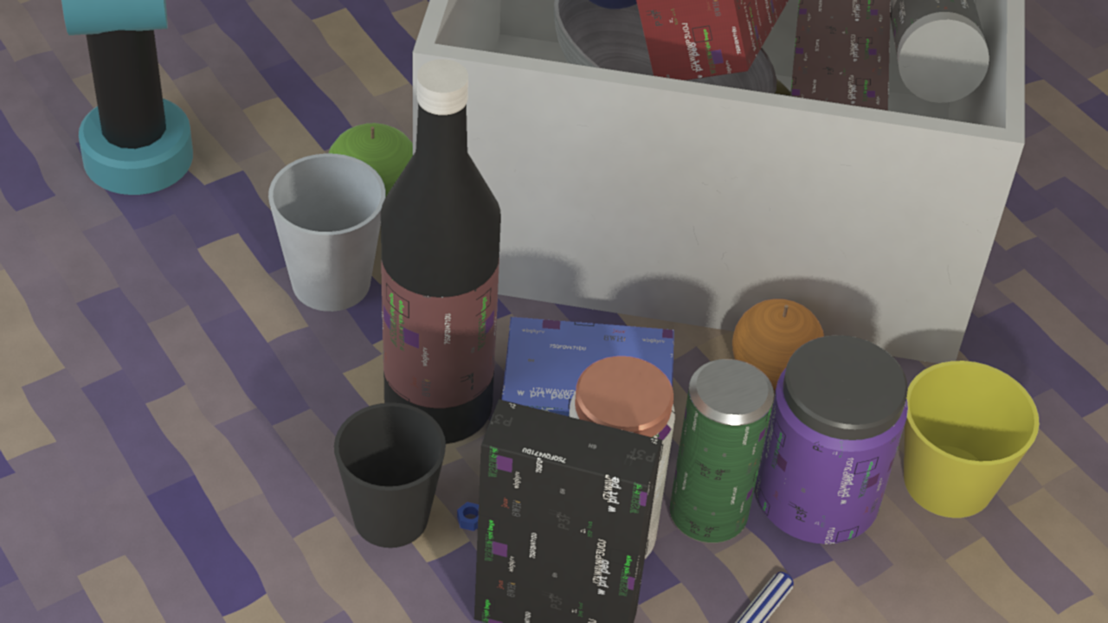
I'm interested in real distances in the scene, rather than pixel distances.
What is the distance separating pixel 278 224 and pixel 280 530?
0.718 ft

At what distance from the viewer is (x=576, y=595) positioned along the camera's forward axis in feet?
3.916

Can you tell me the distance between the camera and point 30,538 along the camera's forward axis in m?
1.269

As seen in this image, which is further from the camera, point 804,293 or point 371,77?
point 371,77

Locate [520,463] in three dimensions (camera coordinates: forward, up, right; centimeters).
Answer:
(111.3, -8.7, -1.9)

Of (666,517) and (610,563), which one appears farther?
(666,517)

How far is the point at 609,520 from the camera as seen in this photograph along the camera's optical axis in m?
1.129

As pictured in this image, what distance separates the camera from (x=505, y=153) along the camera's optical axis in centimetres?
133.0

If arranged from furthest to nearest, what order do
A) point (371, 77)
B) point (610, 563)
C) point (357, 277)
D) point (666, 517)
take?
point (371, 77), point (357, 277), point (666, 517), point (610, 563)

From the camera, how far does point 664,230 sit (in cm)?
135.9

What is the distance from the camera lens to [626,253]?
4.533 ft

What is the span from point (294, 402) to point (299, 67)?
35.4 centimetres

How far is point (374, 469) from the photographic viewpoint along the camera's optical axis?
1.292 metres

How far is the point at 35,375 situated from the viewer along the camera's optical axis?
1.361m

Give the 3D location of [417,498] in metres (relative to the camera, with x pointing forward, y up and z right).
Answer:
(1.236, -0.119, -0.086)

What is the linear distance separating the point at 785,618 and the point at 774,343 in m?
0.196

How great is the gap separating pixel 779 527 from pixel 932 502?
106mm
